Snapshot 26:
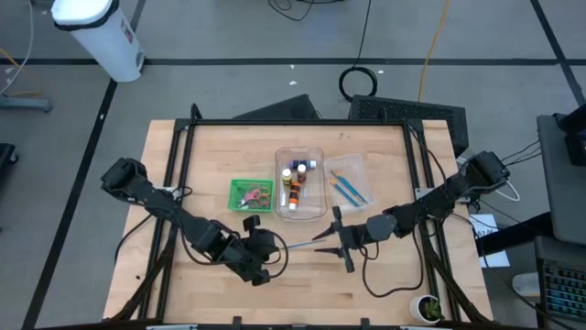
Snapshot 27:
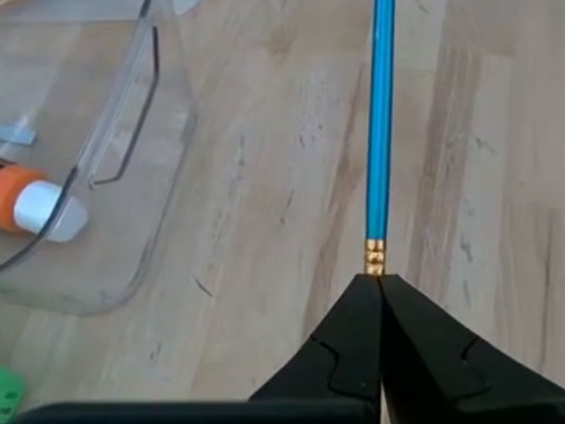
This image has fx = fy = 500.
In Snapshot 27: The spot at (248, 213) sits 28 cm from the camera.
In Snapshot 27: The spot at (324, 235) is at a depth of 27 cm.
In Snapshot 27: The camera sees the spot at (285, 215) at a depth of 28 cm.
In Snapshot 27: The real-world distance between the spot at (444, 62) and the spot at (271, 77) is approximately 11 cm.
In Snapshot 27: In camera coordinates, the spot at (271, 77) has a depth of 31 cm.
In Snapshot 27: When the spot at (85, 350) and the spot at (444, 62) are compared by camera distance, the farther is the spot at (444, 62).
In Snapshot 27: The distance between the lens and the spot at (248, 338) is 25 cm.
